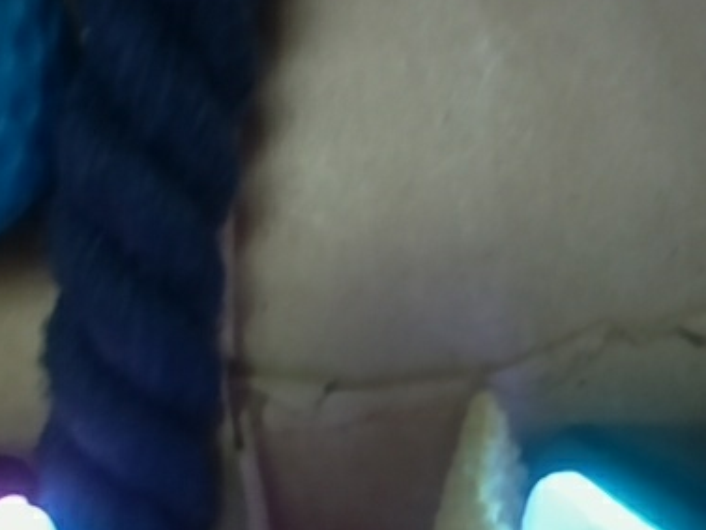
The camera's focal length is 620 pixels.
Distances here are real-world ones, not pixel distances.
measured distance pixel [358, 426] to pixel [588, 265]: 3.5 cm
camera range to pixel [588, 265]: 8.1 cm
true distance pixel [678, 238] to pixel [519, 223]: 1.9 cm
pixel [579, 23] depth: 8.2 cm
viewer distance to pixel [678, 238]: 8.1 cm
